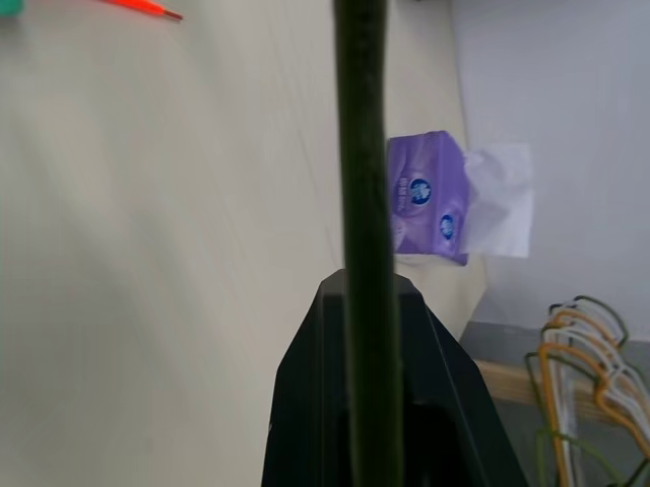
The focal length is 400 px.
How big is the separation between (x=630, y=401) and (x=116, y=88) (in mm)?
490

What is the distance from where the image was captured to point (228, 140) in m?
0.225

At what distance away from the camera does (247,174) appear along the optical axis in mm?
238

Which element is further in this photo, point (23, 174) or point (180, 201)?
point (180, 201)

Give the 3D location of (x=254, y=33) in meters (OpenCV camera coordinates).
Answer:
(-0.041, -0.127, 0.243)

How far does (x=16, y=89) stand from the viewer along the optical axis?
0.458ft

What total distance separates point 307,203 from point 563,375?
319 millimetres

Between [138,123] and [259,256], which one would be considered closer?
[138,123]

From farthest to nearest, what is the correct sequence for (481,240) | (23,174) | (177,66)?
1. (481,240)
2. (177,66)
3. (23,174)

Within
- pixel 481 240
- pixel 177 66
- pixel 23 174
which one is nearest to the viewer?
pixel 23 174

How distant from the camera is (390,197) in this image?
0.387 metres

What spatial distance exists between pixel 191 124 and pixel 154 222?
0.180 ft

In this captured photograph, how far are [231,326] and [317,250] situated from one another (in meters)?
0.098

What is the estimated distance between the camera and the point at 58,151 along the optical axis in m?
0.151

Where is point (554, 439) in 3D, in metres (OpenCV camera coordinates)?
(0.244, 0.207, 0.424)

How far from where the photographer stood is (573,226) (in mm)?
590

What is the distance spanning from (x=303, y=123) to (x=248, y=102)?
0.187 ft

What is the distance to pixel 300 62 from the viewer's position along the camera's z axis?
28.4cm

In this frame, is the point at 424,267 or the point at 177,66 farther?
the point at 424,267

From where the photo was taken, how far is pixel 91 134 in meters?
0.161

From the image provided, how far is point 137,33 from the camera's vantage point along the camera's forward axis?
0.178 m

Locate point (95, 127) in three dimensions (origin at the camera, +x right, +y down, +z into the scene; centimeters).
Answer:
(-9.2, -4.7, 16.3)

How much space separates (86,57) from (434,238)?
29.2cm
